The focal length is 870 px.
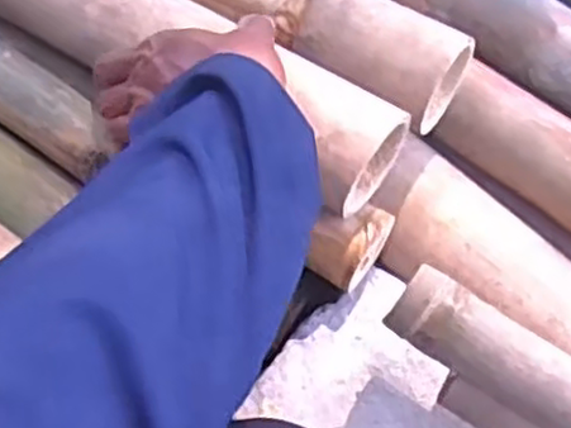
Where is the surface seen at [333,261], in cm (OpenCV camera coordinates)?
(2.7, 2.8, 53.7)

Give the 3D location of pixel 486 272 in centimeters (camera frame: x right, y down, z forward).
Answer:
(12.4, 3.6, 56.9)

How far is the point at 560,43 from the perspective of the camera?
0.593m

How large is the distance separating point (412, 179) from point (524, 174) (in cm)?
7.3

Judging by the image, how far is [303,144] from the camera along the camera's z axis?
43.2 cm

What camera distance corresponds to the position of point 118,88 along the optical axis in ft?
1.615

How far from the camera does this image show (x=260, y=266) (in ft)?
1.190

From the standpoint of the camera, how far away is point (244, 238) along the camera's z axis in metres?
0.356

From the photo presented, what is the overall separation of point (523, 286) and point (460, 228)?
0.052 m

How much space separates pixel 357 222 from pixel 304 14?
0.432ft

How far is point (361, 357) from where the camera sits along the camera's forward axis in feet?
1.829

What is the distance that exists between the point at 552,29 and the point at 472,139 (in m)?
0.089

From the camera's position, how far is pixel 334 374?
1.814 ft

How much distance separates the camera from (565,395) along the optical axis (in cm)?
46.0

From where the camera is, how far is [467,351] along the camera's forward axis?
0.471 meters

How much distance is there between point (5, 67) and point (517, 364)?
0.356 meters

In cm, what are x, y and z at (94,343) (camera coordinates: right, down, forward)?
(-5.8, 3.9, 25.5)
